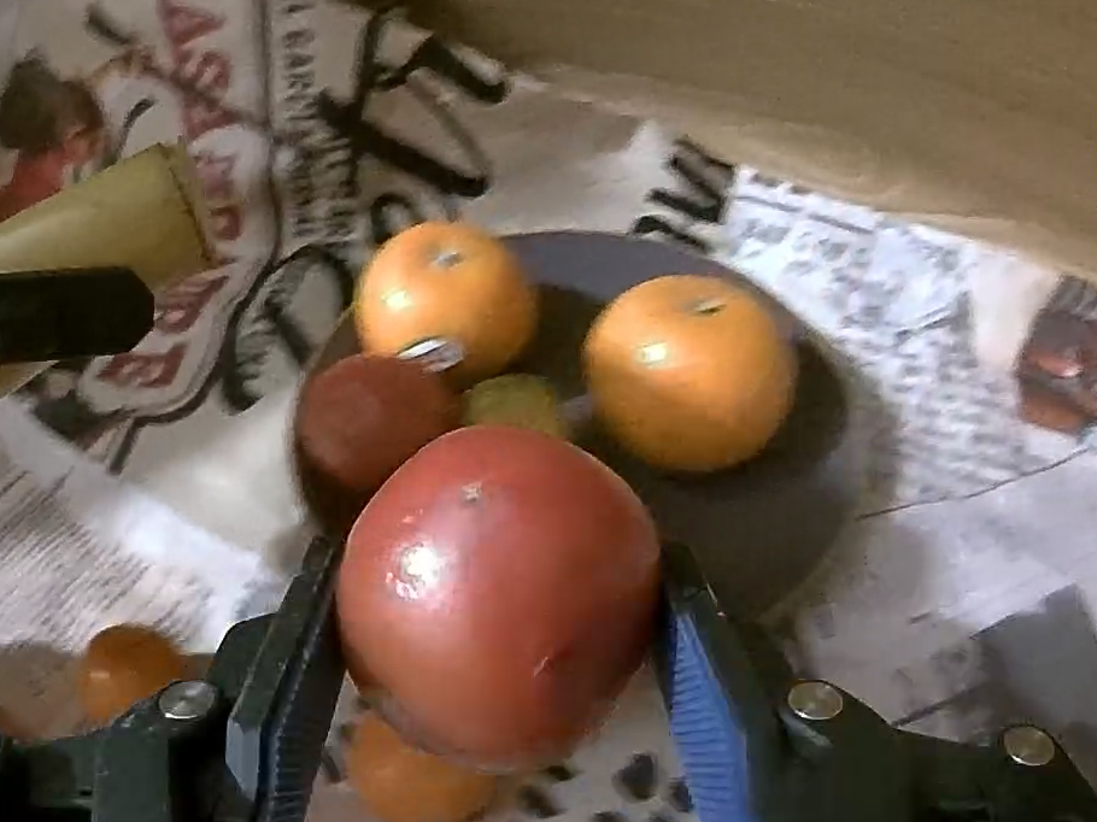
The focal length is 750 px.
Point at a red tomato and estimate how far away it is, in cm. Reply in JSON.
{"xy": [504, 567], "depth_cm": 9.1}
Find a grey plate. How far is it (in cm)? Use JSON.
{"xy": [758, 528], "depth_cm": 21.9}
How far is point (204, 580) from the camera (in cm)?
22.5
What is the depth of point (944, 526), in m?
0.224
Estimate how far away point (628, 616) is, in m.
0.097
